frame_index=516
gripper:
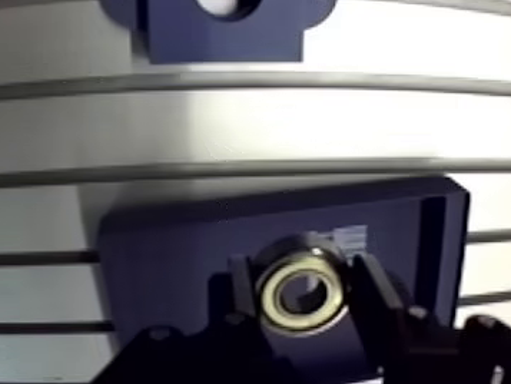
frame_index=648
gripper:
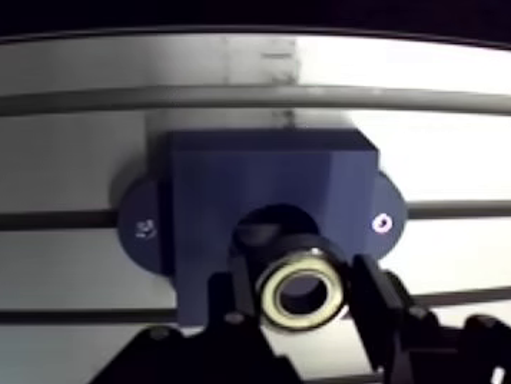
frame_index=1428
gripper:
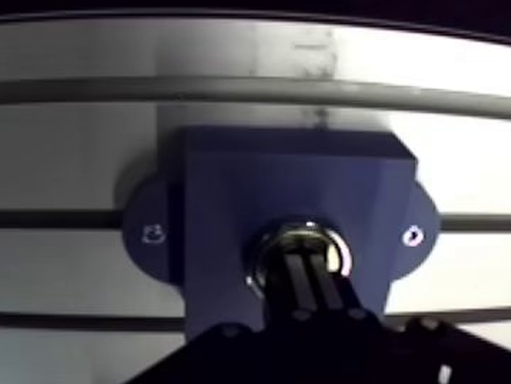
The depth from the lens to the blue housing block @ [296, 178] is 17.3 cm.
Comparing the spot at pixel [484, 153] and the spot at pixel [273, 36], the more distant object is the spot at pixel [484, 153].
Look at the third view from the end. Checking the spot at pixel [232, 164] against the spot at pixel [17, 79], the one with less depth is the spot at pixel [17, 79].
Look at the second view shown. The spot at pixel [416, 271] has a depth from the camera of 25.1 cm.
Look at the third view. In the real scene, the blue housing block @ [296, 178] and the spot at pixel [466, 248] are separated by 9.5 cm, point to point.
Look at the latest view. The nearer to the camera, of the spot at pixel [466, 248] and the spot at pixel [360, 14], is the spot at pixel [360, 14].
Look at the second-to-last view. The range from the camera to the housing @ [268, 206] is 19.9 cm.
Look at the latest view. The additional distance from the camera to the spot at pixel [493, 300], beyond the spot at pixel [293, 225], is 5.9 cm.
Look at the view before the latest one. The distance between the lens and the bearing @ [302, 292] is 18.4 cm.
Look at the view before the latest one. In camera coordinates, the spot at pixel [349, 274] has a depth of 17.6 cm.
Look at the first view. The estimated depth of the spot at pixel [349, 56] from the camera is 29.2 cm.
